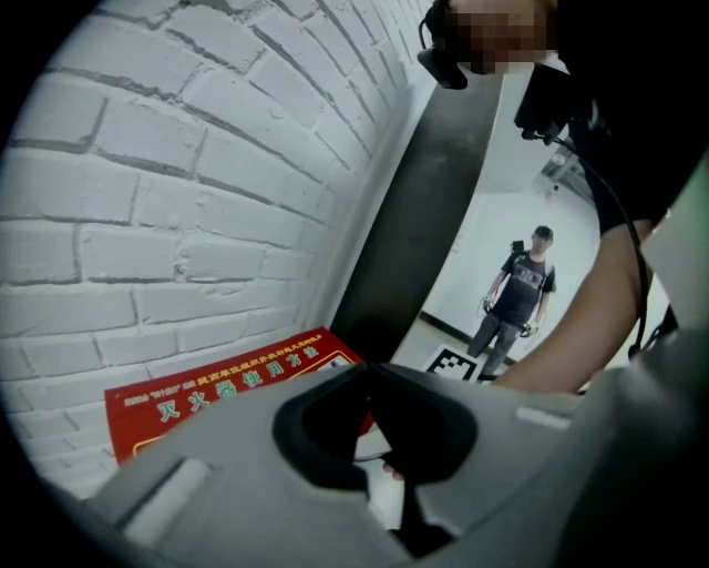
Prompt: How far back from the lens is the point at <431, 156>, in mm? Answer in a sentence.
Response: The camera is separated from the point at <431, 156> by 340 millimetres.

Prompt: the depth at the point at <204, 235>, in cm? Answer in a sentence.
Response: The estimated depth of the point at <204, 235> from the camera is 15.9 centimetres.

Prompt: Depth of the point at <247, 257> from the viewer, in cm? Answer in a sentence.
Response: From the viewpoint of this photo, the point at <247, 257> is 22.6 centimetres away.

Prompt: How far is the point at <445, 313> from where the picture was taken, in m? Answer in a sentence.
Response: The point at <445, 313> lies at roughly 2.630 metres from the camera.

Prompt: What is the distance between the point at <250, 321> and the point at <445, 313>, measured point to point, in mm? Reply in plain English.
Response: Straight-line distance, the point at <250, 321> to the point at <445, 313>: 2944 millimetres.

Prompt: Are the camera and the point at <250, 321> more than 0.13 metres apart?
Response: Yes

